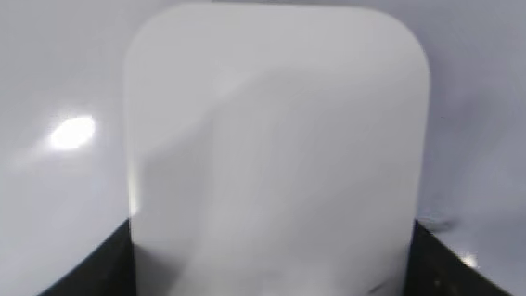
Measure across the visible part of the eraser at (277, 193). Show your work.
Actual size ≈ 6.5 cm
Edge pixels: (129, 193), (416, 193)
Apparent size = 416 - 129 = 287 px
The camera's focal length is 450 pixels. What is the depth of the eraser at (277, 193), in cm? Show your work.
Depth = focal length × actual size / apparent size = 450 × 6.5 / 287 = 10.2 cm
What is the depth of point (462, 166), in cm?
13.0
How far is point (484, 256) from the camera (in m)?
0.14
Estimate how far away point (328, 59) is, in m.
0.10
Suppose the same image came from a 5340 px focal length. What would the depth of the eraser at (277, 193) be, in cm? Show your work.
Depth = focal length × actual size / apparent size = 5340 × 6.5 / 287 = 120.9 cm
